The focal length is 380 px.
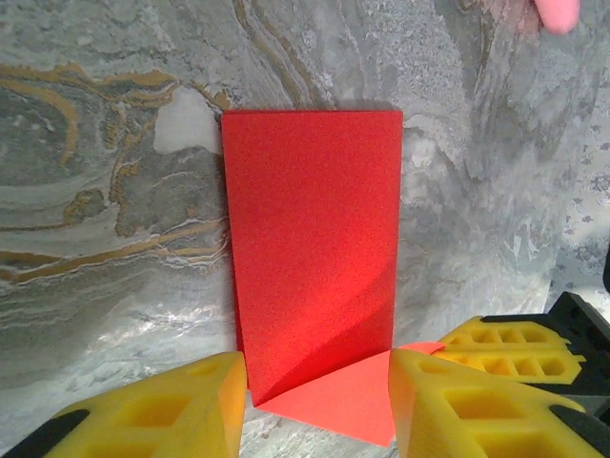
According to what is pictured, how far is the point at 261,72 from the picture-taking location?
0.12 metres

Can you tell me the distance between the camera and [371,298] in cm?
17.0

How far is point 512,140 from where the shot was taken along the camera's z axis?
0.29m

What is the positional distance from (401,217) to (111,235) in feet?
0.47

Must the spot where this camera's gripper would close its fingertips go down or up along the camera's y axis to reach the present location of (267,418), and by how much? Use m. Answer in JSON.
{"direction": "down", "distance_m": 0.043}

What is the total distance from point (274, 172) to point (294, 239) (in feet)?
0.08

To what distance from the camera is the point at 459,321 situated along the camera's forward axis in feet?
0.98

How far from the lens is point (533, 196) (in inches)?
14.76

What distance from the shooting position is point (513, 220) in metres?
0.34

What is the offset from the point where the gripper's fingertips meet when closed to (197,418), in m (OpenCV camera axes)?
(-0.020, -0.004, -0.031)

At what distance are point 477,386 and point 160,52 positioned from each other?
0.10m

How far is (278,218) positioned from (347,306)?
0.06m

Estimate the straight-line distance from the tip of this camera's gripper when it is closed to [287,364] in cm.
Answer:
5.8

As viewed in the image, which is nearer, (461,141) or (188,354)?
(188,354)

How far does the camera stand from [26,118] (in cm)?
7.7

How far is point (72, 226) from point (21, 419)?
48 millimetres

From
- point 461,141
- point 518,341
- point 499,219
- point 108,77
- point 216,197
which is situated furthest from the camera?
point 499,219

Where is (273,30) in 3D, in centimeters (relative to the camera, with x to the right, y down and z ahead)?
(-1.1, -6.2, 11.5)

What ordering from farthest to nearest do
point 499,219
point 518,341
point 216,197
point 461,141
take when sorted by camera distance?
point 499,219 > point 461,141 > point 518,341 > point 216,197

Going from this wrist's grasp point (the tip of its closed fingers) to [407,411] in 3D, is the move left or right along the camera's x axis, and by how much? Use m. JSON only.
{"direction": "right", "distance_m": 0.019}

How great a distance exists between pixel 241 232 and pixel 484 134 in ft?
0.66

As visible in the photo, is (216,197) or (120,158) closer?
(120,158)

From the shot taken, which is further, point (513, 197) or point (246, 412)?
point (513, 197)

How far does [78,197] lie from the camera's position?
87mm

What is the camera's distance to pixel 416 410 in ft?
0.23

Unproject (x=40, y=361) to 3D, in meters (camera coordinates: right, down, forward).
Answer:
(-0.065, 0.032, 0.089)

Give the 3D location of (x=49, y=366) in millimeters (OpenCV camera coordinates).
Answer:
(-64, 34, 91)
